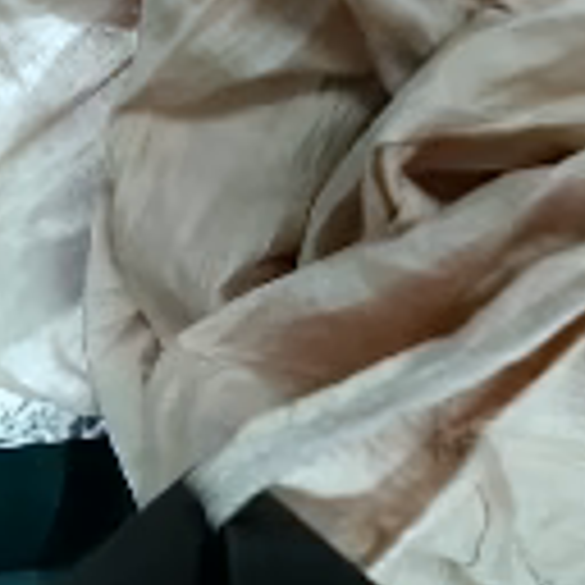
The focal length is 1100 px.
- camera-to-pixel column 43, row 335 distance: 315 millimeters
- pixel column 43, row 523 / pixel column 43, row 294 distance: 80 millimeters
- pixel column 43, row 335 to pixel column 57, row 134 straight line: 58 millimeters
